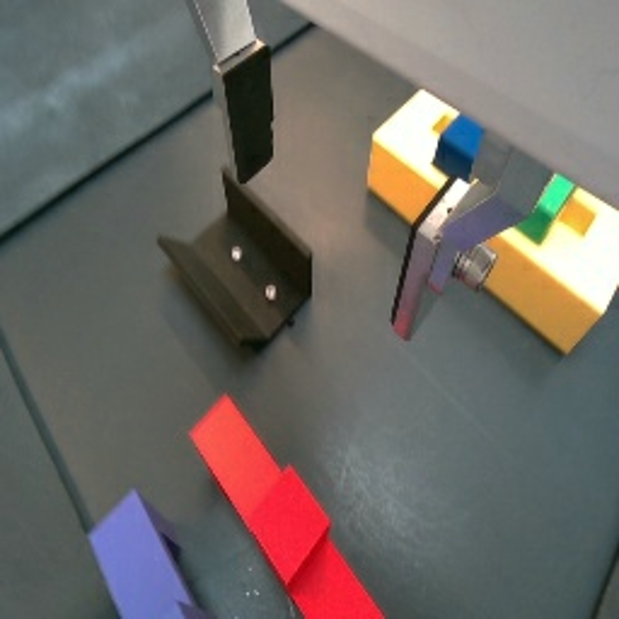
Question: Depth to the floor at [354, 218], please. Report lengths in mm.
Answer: 407 millimetres

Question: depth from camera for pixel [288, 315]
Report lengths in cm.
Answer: 35.0 centimetres

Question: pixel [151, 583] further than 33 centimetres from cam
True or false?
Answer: false

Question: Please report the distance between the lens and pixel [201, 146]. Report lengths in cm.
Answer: 46.2 centimetres

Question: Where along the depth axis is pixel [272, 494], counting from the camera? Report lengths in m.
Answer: 0.192 metres

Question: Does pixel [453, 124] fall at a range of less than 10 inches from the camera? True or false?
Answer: false

